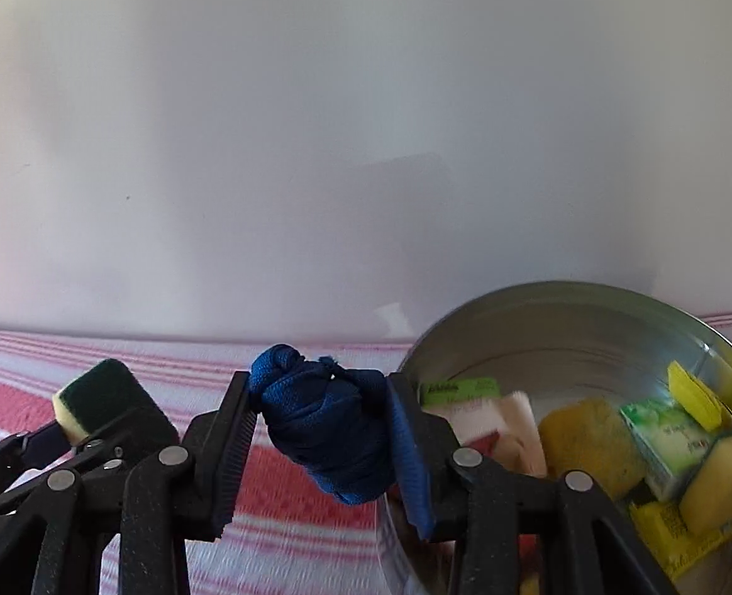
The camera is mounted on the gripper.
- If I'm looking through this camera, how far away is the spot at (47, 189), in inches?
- Roughly 12.9 in from the viewpoint.
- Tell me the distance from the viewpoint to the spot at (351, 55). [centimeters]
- Estimated at 27.3 cm.
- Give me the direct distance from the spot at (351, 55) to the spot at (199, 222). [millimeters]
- Around 214 mm, point to point.
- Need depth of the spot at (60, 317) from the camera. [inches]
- I'd say 16.6 in.
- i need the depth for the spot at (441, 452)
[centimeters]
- About 8.5 cm from the camera.
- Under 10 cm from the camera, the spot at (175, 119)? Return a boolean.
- false
